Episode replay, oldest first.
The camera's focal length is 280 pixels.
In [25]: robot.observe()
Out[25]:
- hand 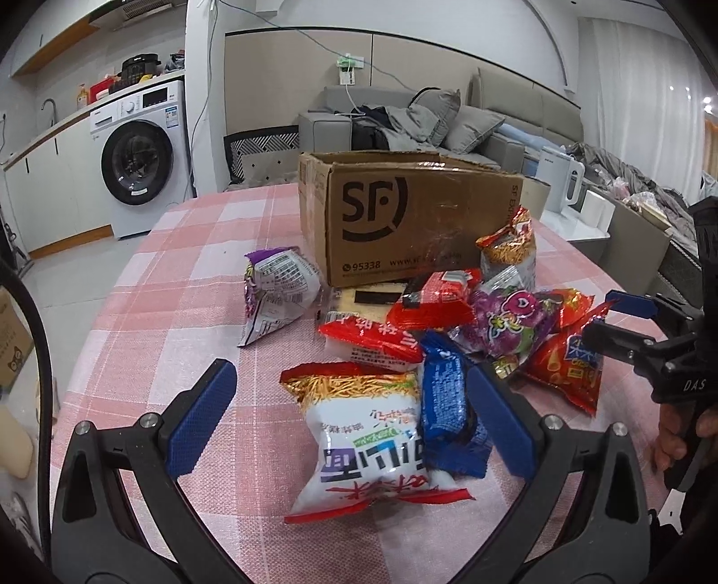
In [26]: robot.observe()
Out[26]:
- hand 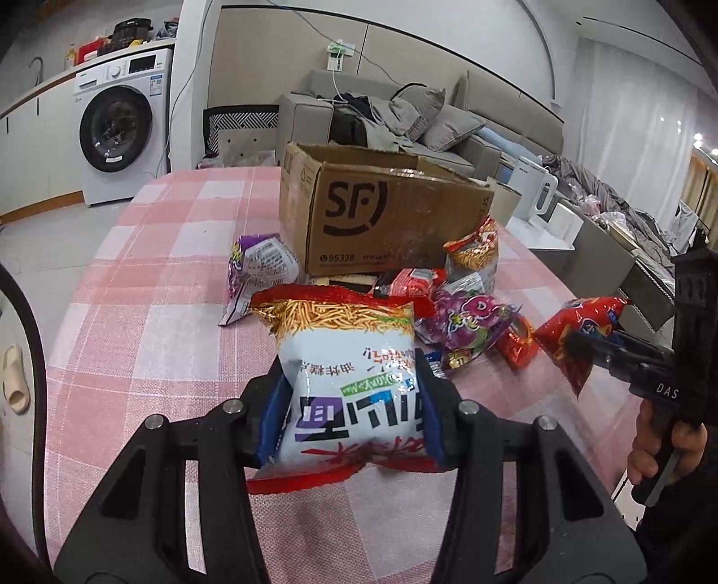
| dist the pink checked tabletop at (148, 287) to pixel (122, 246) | 12.7 cm |
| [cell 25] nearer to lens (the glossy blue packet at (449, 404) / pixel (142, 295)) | the glossy blue packet at (449, 404) |
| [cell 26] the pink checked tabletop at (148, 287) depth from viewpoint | 26.9 cm |
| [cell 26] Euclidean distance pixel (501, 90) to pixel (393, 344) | 350.9 cm |
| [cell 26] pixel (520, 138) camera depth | 265.4 cm |
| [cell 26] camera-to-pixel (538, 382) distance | 26.6 cm |
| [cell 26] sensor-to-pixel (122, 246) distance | 31.1 cm |
